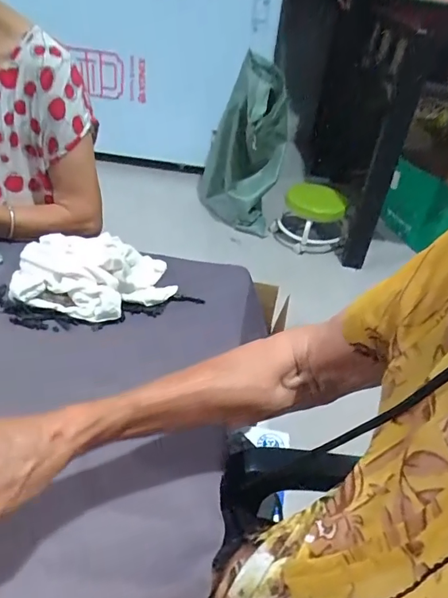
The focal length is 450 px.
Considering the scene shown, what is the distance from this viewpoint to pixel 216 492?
42.1 centimetres

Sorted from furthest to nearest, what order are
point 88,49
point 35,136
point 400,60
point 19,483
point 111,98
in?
point 111,98 > point 88,49 > point 400,60 > point 35,136 > point 19,483

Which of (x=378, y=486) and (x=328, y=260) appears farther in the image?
(x=328, y=260)

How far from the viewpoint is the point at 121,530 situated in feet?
1.25

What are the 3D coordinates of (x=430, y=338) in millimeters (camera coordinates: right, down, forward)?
(130, 25, 282)

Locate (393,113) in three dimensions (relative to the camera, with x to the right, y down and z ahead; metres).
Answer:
(0.639, -0.697, 1.692)

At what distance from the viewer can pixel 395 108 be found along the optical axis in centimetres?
167.9

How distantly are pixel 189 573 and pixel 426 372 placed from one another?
0.809 feet

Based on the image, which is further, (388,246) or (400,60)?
(388,246)

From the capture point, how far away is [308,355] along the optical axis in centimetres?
37.6

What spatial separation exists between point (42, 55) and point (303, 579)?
718mm

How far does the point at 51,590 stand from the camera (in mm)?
343

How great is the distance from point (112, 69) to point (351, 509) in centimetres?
208.9

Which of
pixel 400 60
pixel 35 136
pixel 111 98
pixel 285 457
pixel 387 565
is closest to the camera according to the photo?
pixel 387 565

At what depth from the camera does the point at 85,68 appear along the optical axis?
197.9 centimetres

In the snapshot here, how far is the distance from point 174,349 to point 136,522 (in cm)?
25.5

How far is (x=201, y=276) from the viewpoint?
2.267ft

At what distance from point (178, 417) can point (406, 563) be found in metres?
0.18

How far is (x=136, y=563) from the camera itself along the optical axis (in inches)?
14.35

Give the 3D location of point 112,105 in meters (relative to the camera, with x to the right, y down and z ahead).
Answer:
(-0.527, -0.917, 2.132)

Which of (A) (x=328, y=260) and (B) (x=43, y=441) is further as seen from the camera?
(A) (x=328, y=260)

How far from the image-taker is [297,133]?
2.19m

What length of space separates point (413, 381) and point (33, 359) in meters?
0.42
